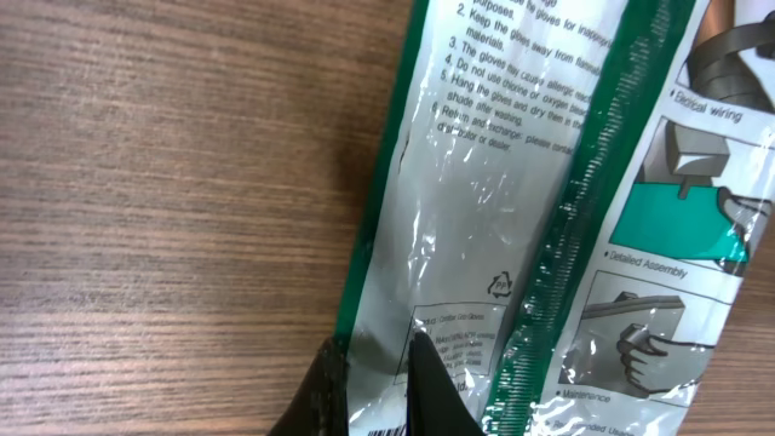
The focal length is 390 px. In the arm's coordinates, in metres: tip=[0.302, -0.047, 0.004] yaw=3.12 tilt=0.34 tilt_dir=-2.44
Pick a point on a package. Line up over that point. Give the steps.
Package: at (655, 228)
Spot straight below the gripper: (368, 320)
Error right in the picture ~ 0.083 m
Error up in the picture ~ 0.026 m
Picture right, in the arm's axes = (cos(yaw), sin(yaw)) = (cos(3.12), sin(3.12)) = (-1.000, 0.022)
Picture up, in the arm's axes = (-sin(yaw), cos(yaw)) = (-0.022, -1.000)
Move = error right * picture right + error up * picture up = 0.083 * (-1.000, 0.022) + 0.026 * (-0.022, -1.000) = (-0.084, -0.024) m
New position = tip + move = (0.302, -0.047) + (-0.084, -0.024) = (0.218, -0.071) m
Distance to move = sqrt((-0.084)**2 + (-0.024)**2) = 0.087 m
Lined up before the move (within 0.02 m)? 0.087 >= 0.02, so no
